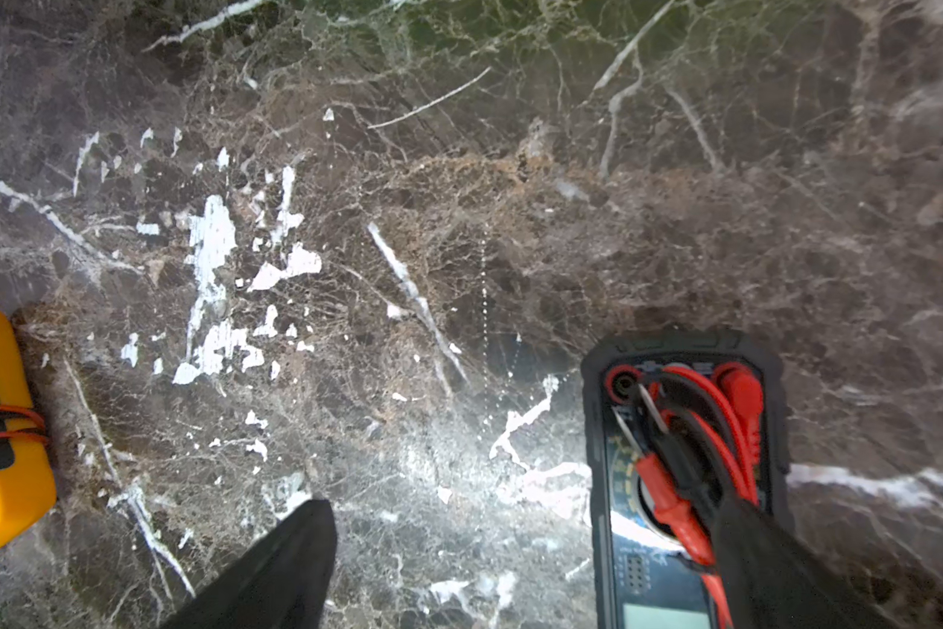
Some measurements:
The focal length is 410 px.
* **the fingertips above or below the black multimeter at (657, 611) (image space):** above
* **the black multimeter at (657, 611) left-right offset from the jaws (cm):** 4.6 to the right
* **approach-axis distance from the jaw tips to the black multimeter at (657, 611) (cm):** 1.7
